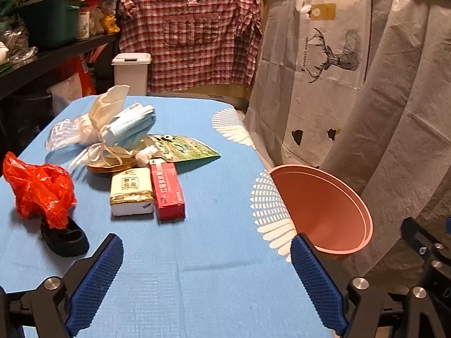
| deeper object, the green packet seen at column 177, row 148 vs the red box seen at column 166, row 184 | the green packet |
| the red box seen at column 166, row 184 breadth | 1.3 inches |
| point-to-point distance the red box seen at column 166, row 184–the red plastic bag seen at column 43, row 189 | 6.2 inches |
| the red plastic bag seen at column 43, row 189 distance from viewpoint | 7.4 inches |
